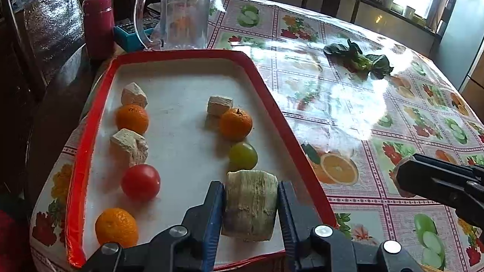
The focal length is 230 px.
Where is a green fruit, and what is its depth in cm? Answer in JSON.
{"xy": [243, 155], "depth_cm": 21.3}
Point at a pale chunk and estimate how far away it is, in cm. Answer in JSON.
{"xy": [129, 143], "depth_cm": 18.4}
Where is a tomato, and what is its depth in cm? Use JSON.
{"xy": [141, 182], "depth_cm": 16.6}
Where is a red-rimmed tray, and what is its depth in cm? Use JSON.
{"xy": [187, 150], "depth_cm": 23.1}
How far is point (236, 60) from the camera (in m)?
0.360
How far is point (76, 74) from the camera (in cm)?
36.0
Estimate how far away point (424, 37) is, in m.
1.422
